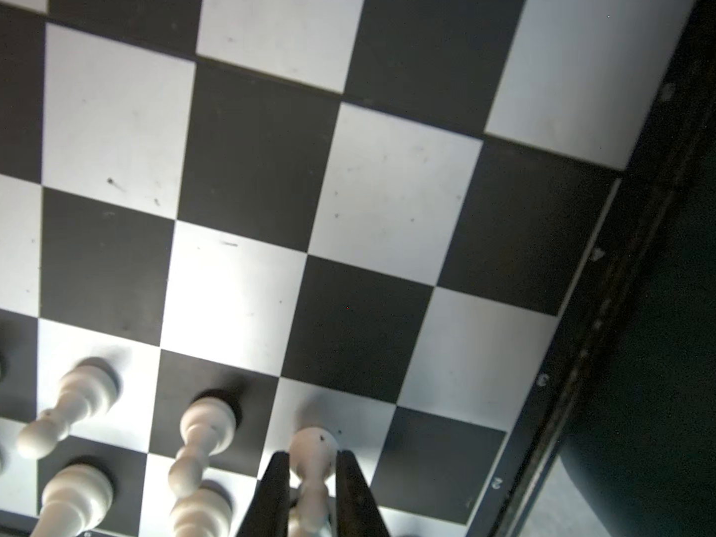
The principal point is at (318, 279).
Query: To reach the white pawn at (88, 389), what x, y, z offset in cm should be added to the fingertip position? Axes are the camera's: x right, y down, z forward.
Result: [-6.2, -2.1, 0.0]
